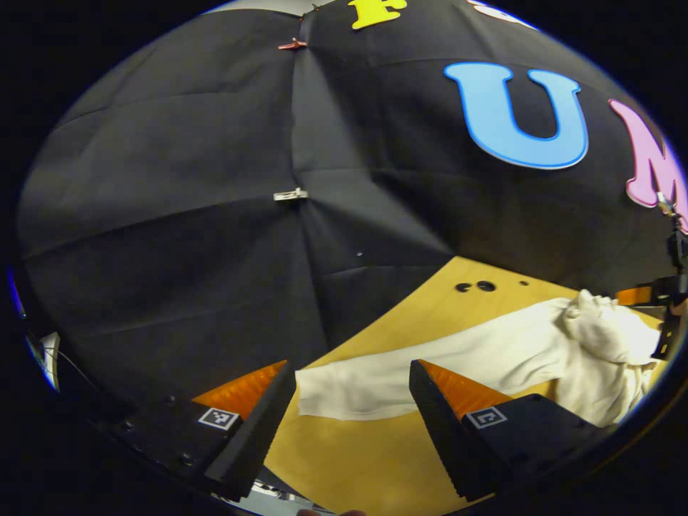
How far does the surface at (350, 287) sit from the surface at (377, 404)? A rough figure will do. 50 centimetres.
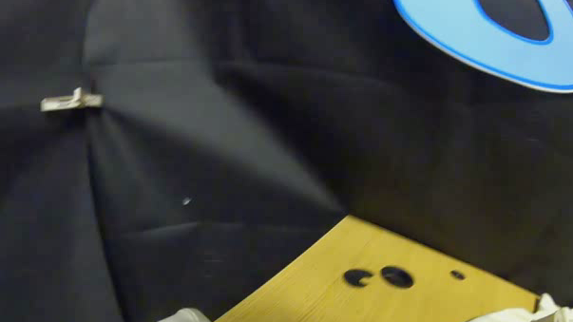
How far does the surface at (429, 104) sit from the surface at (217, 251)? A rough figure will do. 48 centimetres.
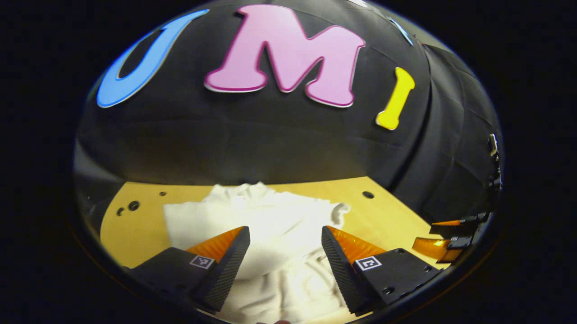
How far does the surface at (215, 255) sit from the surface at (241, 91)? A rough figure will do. 27 centimetres.
